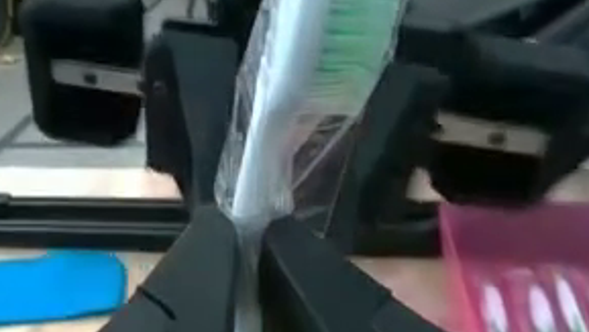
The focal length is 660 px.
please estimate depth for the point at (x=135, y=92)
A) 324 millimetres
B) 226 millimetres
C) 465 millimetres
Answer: B) 226 millimetres
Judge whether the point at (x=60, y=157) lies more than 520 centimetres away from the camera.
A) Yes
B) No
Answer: B) No
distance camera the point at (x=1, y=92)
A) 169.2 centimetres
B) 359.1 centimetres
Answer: B) 359.1 centimetres
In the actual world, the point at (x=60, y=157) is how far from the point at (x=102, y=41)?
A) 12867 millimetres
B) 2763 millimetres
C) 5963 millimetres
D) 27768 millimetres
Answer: B) 2763 millimetres
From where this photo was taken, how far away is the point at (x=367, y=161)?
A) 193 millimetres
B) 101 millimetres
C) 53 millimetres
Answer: A) 193 millimetres
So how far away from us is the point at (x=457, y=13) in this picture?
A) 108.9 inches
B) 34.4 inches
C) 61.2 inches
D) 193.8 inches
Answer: B) 34.4 inches
